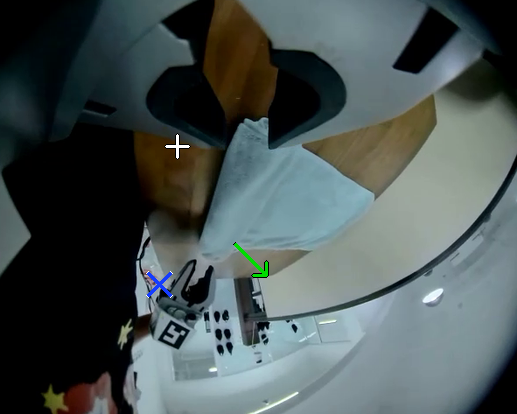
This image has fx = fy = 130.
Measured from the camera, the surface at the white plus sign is 14cm away.
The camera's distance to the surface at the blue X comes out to 135cm.
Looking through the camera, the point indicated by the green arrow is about 71cm away.
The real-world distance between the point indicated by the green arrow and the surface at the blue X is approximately 166cm.
